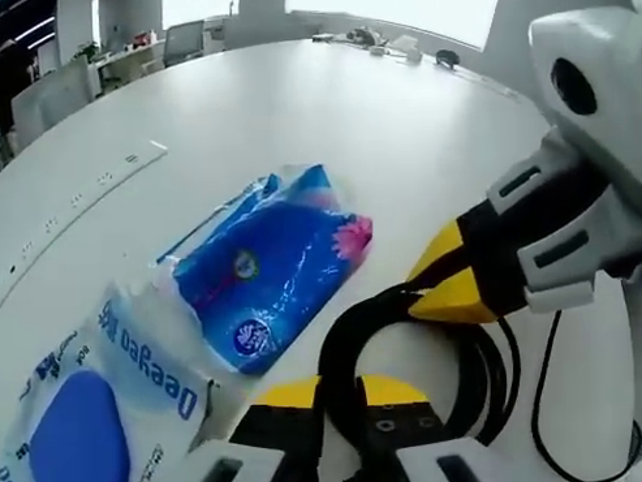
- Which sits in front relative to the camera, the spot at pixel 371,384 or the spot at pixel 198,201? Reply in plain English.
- The spot at pixel 371,384 is closer.
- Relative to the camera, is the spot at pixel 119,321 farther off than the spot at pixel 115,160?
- nope
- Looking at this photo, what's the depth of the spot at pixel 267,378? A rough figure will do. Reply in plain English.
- About 13 centimeters from the camera.
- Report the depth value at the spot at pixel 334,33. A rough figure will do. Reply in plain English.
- That's 182 centimeters.
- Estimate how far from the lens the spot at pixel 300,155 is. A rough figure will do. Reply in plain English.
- 27 centimeters from the camera.
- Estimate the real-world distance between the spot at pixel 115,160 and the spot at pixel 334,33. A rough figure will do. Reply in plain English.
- That's roughly 229 centimeters.
